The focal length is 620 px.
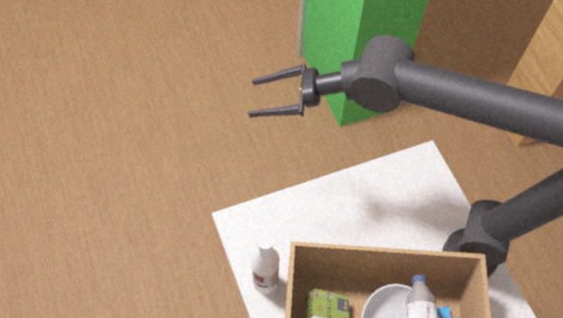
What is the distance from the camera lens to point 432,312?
3.937ft

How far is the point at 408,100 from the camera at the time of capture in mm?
1108

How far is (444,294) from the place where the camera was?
139.1cm

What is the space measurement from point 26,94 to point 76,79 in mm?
200

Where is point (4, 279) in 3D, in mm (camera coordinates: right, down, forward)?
(-939, 409, 2106)

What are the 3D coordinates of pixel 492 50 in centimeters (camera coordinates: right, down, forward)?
(90.9, -46.6, 267.2)

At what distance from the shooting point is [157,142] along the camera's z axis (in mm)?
2397

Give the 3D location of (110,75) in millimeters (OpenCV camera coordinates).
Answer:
(-697, -338, 2553)

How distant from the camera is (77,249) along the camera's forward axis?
216.6 centimetres

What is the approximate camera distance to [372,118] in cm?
247.6

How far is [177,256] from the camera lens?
7.090ft

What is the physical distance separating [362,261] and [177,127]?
4.272 feet

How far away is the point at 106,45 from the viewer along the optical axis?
2.632 metres

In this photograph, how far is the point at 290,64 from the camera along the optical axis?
102.62 inches
